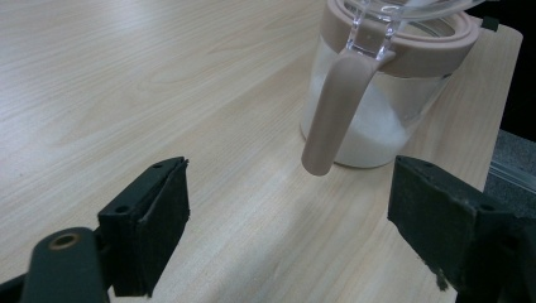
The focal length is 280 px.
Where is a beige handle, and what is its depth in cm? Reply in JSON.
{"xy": [354, 67], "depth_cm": 11.7}
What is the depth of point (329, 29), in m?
0.14
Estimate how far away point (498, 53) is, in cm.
33.0
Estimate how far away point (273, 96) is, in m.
0.24
